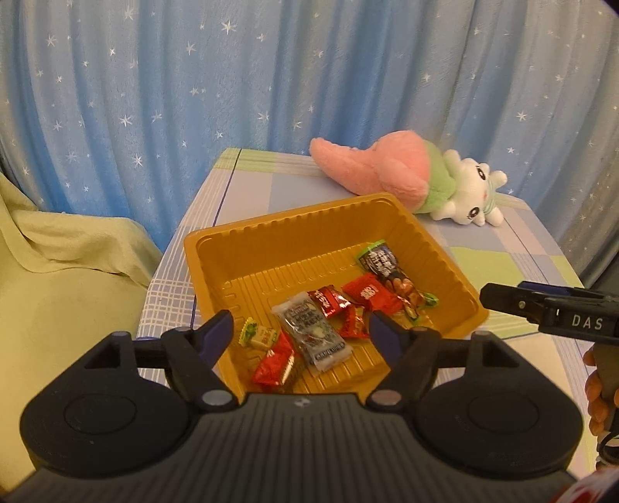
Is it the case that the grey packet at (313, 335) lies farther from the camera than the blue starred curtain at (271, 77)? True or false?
false

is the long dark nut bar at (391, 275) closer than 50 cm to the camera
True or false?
true

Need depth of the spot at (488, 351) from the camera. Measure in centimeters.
7.6

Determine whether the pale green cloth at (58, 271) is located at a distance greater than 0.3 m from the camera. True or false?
true

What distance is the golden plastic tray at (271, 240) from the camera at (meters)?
0.333

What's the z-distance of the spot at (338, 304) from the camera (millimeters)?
304

